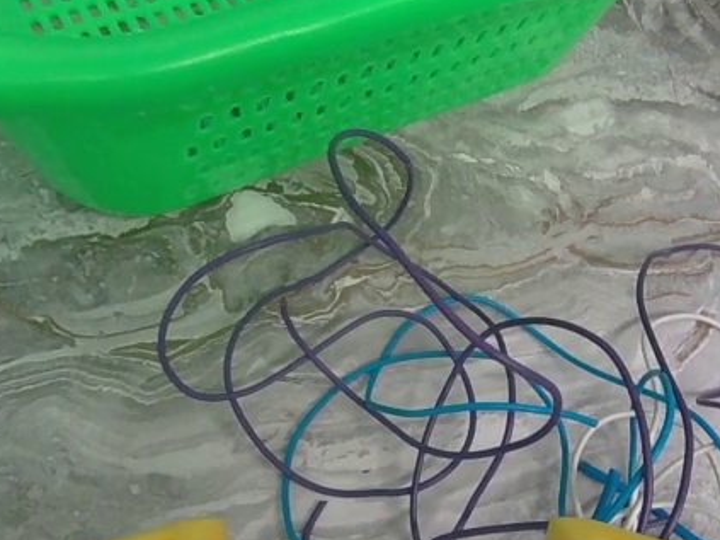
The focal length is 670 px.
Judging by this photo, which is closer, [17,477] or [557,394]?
[17,477]

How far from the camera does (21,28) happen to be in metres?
0.231

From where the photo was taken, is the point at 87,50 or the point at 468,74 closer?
the point at 87,50

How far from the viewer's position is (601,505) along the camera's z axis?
180 millimetres

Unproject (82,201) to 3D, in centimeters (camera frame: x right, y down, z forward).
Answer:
(-7.9, -1.9, 19.3)

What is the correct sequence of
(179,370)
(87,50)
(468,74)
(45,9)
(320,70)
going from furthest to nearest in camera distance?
(45,9)
(468,74)
(179,370)
(320,70)
(87,50)

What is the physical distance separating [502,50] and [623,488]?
0.133 metres

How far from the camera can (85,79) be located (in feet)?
0.359

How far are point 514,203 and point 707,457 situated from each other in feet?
0.330

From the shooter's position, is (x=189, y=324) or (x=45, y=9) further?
(x=45, y=9)

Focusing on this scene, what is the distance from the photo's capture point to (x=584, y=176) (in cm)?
24.0

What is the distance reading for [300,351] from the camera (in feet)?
0.637

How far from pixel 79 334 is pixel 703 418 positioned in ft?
0.614

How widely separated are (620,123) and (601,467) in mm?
134

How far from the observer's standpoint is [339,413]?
0.612 ft

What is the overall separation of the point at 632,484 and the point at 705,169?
0.428ft

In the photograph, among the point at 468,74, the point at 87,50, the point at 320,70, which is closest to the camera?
the point at 87,50

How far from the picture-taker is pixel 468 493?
0.591 ft

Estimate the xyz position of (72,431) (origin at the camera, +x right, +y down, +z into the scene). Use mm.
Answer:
(-76, 43, 175)

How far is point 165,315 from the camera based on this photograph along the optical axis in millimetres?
193

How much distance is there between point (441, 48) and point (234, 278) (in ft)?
0.290

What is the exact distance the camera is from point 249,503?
0.565 feet

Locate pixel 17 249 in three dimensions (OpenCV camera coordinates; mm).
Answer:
(-100, -6, 198)
